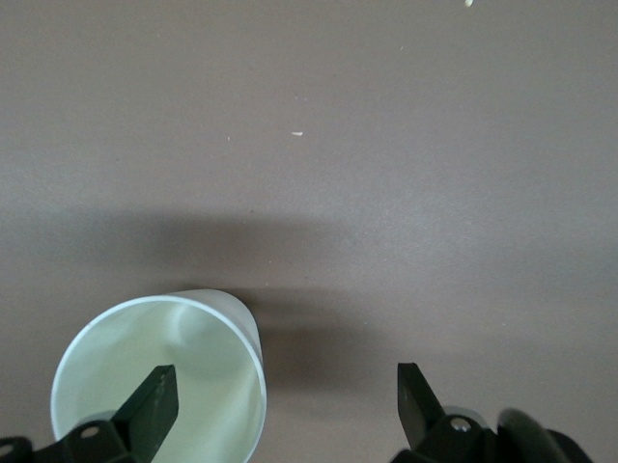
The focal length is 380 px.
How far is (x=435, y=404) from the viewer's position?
0.115 meters

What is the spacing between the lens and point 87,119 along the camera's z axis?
0.683 ft

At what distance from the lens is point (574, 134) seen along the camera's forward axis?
21.4 cm

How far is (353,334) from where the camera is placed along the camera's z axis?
21.1cm

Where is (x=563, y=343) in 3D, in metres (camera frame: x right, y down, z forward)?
(0.145, 0.064, 0.213)

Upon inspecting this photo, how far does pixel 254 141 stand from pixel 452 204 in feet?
0.385

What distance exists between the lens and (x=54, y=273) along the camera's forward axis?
0.208 metres

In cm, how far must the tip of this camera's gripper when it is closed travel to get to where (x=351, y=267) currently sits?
7.0

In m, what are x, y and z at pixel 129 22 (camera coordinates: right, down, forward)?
(-0.102, -0.119, 0.209)

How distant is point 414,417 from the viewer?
0.401 feet

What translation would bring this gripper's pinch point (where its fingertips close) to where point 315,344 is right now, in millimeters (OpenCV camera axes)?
(13, 3, 47)

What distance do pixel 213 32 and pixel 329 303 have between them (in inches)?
6.56

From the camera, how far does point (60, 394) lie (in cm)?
13.3

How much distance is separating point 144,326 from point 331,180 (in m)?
0.126

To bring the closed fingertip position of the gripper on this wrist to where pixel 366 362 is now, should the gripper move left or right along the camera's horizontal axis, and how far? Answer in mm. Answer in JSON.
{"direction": "right", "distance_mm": 42}

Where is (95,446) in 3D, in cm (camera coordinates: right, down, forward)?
(-5.7, 5.6, 9.7)

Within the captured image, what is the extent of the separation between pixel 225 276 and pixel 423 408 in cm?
12.9

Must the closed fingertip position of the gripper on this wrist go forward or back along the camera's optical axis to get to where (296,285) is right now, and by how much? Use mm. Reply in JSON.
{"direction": "forward", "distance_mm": 47}

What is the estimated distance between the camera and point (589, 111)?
21.4 centimetres

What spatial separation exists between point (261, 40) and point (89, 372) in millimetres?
186

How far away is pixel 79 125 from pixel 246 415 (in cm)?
18.0

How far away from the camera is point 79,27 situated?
0.682ft
